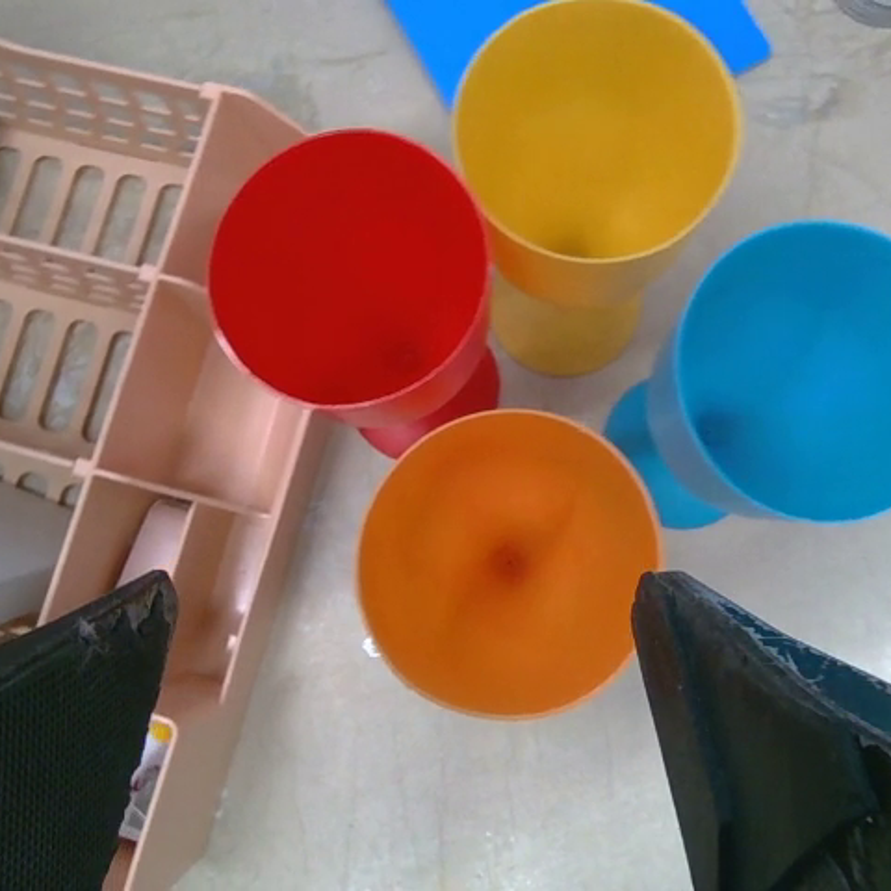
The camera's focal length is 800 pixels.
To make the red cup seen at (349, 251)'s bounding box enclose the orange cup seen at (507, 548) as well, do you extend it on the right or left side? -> right
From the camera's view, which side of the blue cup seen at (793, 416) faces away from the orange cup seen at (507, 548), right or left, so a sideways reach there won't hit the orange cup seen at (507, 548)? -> right
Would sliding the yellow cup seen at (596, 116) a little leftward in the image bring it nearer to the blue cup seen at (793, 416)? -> no
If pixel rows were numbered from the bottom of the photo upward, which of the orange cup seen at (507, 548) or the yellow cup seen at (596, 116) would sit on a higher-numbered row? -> the yellow cup
